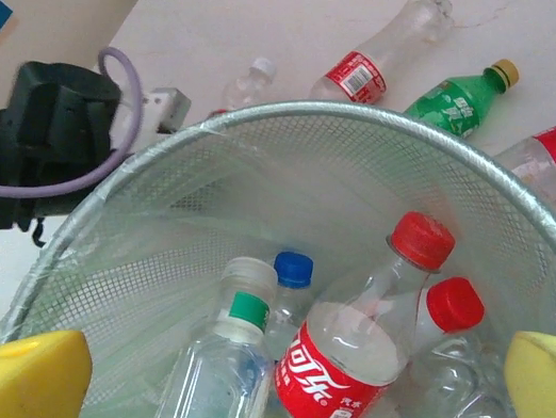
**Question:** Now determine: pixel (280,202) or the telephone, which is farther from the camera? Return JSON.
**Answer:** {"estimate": null}

**Question:** Point to the green yellow-capped bottle, then give the depth in m. Return JSON.
**Answer:** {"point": [459, 101], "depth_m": 0.401}

**Question:** At which pixel can you see a red-capped cola bottle, and how far away, in m? Return JSON.
**Answer:** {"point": [337, 373], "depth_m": 0.218}

**Question:** camera to pixel (158,106) distance pls
Use m. Return JSON.
**Answer:** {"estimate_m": 0.389}

